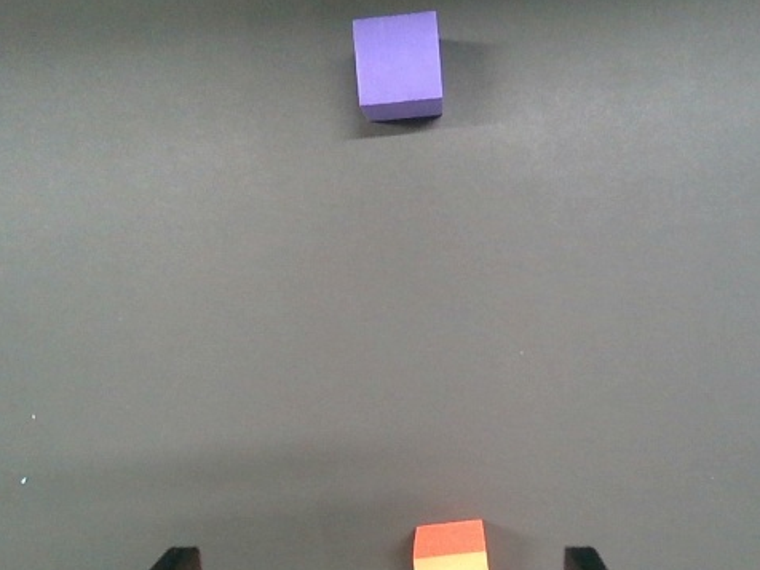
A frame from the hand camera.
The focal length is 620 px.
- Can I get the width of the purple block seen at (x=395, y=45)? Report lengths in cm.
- Maybe 6.3 centimeters.
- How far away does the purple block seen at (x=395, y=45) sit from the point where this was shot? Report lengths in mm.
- Somewhere near 469 millimeters.
